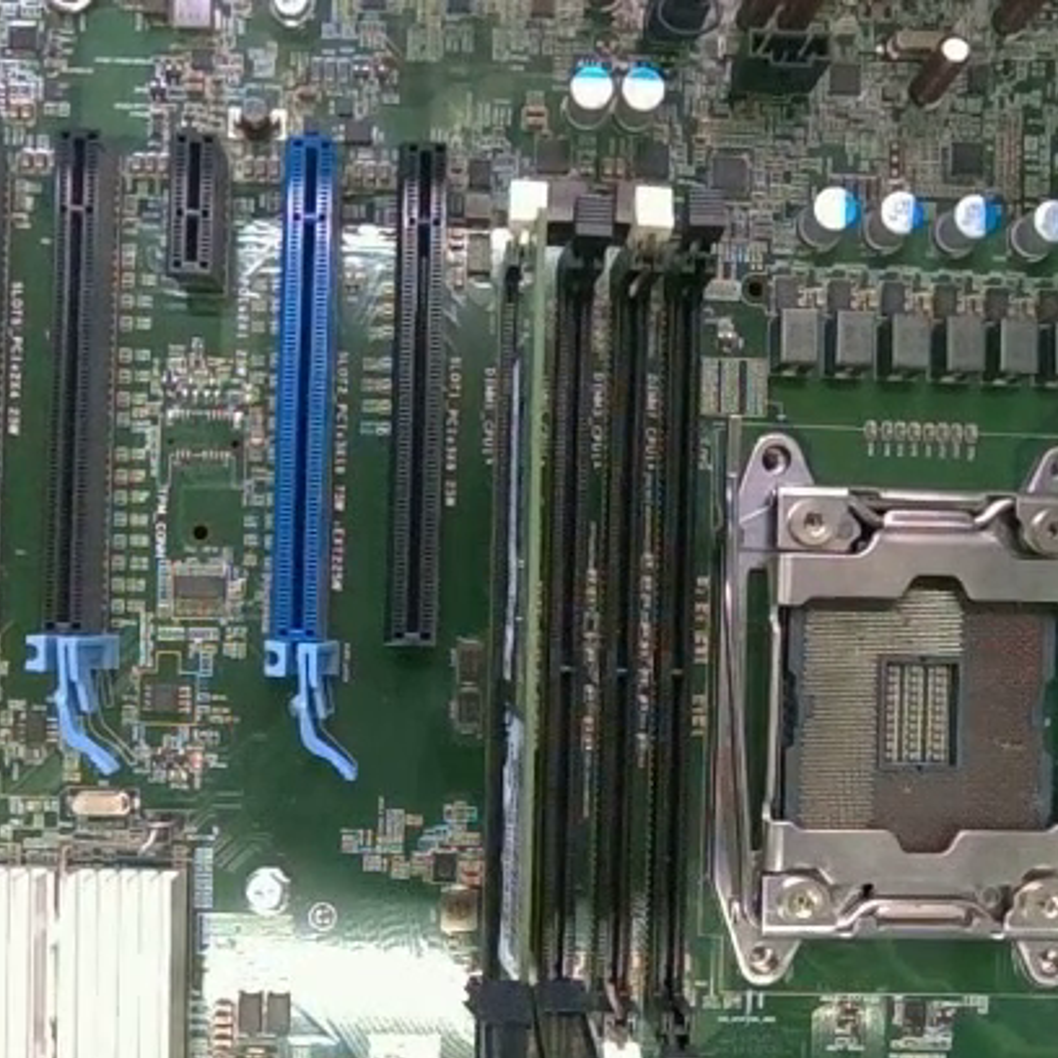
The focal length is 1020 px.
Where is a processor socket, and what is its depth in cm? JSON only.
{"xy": [916, 784], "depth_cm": 19.4}
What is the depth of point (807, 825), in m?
0.193
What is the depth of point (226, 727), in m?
0.192
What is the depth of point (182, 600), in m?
0.192
